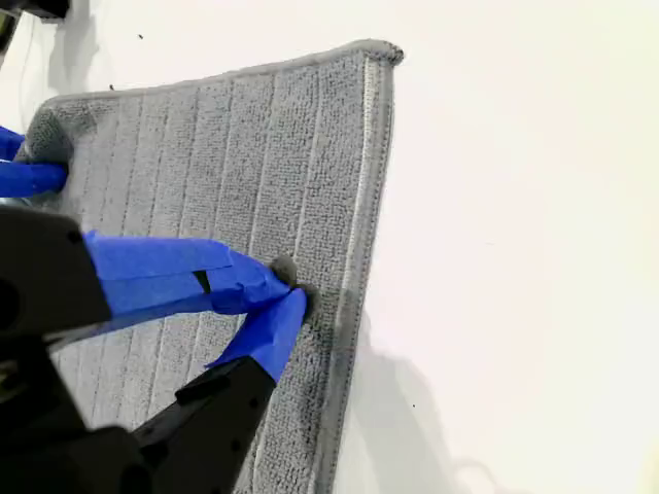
What's the depth of the spot at (x=570, y=140) in this frame?
Depth: 12.4 cm.

Is the spot at (x=393, y=446) more in the foreground than the spot at (x=252, y=179)?
yes

Report the depth difference of the spot at (x=341, y=83) with respect to the spot at (x=527, y=422).
About 4.3 cm further away.

Distance, the spot at (x=252, y=179) to the spot at (x=527, y=422)?
I get 12.9 cm.

How much is the distance from the spot at (x=288, y=128) to the spot at (x=393, y=446)?
Straight line: 11.9 cm.

Is distance camera to the spot at (x=288, y=128) smaller than 40 cm?
yes

what is distance of the spot at (x=218, y=104) to the camera
Depth: 20.6 cm.

